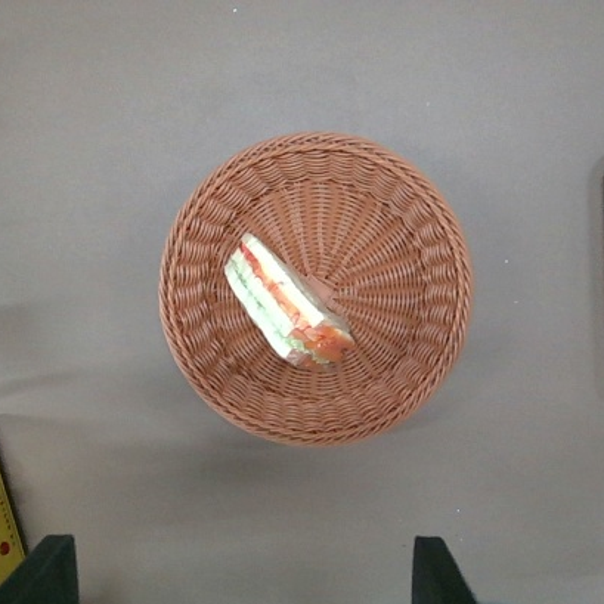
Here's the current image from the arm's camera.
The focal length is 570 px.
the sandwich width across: 5 cm
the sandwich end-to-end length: 14 cm
